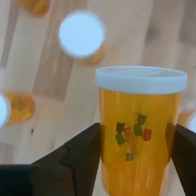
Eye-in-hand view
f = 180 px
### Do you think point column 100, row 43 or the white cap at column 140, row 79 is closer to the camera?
The white cap at column 140, row 79.

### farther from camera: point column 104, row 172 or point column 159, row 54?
Point column 159, row 54.

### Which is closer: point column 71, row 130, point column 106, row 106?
Point column 106, row 106.

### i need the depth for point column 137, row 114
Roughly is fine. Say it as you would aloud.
Seven centimetres.

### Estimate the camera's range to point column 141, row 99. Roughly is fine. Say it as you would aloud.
Seven centimetres.

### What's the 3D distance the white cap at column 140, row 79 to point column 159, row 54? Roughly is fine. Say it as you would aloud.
Eighteen centimetres.

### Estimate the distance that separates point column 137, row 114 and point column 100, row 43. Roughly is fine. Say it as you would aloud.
Twelve centimetres.

